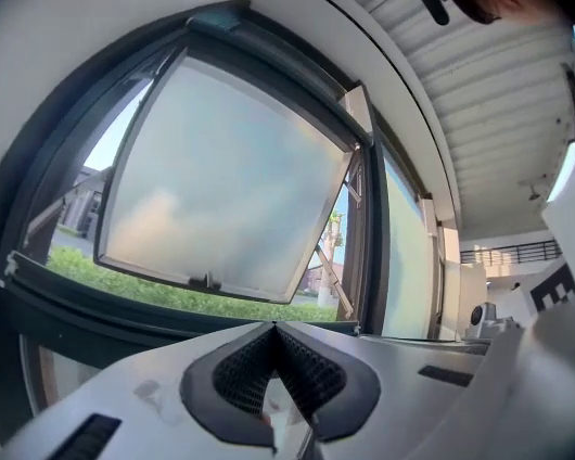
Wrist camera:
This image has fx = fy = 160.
Which has the larger distance to the camera, the point at (419, 245) or the point at (164, 255)?
That's the point at (419, 245).
Which has the larger distance to the camera, the point at (416, 280) or the point at (157, 278)?
That's the point at (416, 280).
Which has the larger distance to the camera, the point at (386, 139) or the point at (292, 195)?
That's the point at (386, 139).
Report the depth value at the point at (234, 165). Measure in inches.
Its depth is about 20.7 inches.
